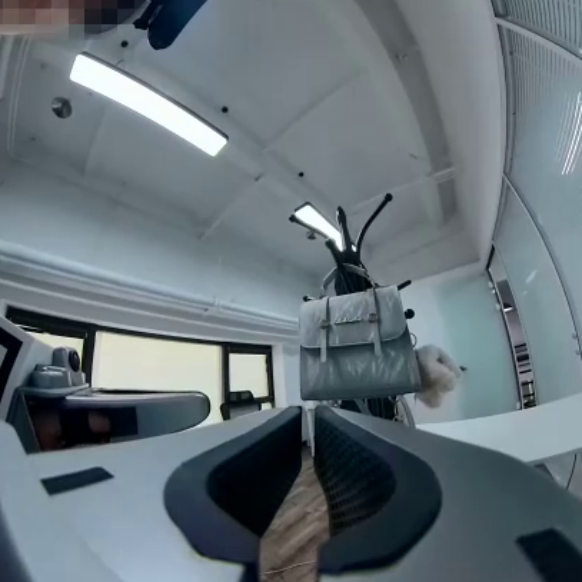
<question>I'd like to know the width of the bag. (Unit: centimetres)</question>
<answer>18.5 centimeters.</answer>
